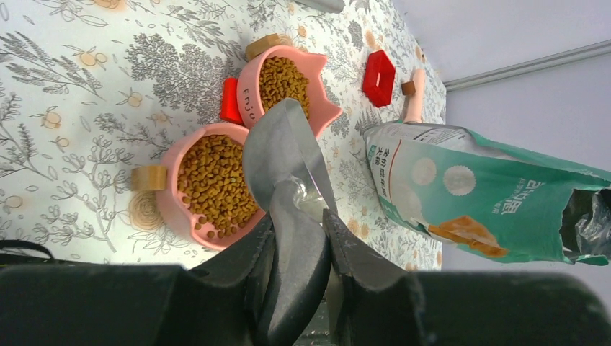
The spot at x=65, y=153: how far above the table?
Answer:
0.0 inches.
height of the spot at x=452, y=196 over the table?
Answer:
7.3 inches.
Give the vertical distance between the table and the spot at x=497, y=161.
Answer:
9.4 inches.
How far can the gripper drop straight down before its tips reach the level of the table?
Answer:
8.2 inches.
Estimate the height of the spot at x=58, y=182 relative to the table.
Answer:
0.0 inches.
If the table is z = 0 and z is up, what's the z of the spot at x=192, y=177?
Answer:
1.2 inches.
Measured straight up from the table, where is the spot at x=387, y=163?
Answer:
2.5 inches.
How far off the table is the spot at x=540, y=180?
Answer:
11.1 inches.
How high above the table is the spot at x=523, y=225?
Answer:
10.4 inches.
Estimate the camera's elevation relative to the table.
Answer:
12.2 inches.
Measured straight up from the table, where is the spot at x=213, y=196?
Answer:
1.3 inches.
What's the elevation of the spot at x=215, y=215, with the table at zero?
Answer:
1.2 inches.
